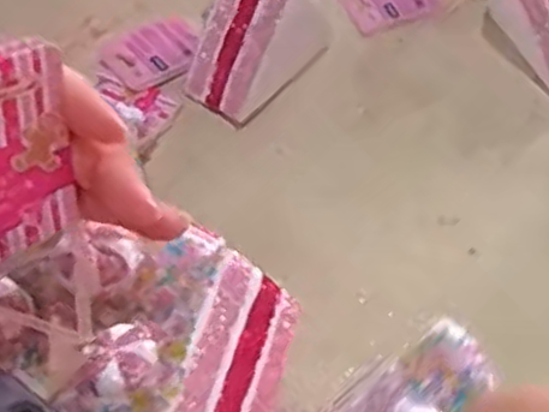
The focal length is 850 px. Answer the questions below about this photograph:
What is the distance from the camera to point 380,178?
0.486 m

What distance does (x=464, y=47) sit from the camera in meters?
0.537

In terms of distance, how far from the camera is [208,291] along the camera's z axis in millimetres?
294

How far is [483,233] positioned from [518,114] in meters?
0.091

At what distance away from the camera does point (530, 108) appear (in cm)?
50.0

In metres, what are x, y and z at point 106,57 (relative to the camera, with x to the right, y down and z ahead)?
(-0.103, -0.093, 0.554)

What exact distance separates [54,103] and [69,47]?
1.135 feet

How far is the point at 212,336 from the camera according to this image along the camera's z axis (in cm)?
29.3

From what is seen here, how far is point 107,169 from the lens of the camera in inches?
9.91

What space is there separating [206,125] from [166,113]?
0.026 meters

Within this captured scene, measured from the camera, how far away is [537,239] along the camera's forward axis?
0.445m

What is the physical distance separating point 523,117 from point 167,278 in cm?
27.0

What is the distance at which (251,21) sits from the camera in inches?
19.76

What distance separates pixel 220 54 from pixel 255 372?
25.6 cm

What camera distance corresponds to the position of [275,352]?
0.313m

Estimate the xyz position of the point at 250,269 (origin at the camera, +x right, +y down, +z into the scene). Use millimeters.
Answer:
(-7, 23, 308)

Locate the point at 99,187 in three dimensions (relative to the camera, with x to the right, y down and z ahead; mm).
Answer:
(-49, -5, 255)

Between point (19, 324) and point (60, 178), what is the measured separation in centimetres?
7.9
